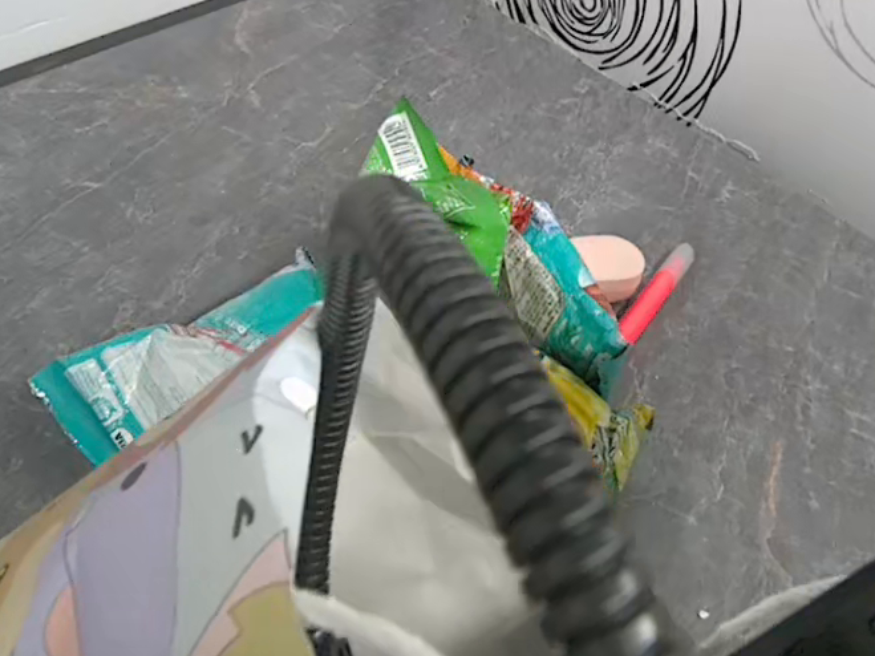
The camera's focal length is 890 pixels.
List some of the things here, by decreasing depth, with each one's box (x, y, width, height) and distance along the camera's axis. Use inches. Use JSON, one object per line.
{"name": "beige oval object", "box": [574, 235, 73, 72], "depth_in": 22.7}
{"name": "green snack bag", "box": [361, 100, 149, 178], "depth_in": 17.7}
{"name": "teal plastic package", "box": [499, 222, 129, 175], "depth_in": 17.6}
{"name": "teal plastic package", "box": [31, 252, 290, 214], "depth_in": 15.6}

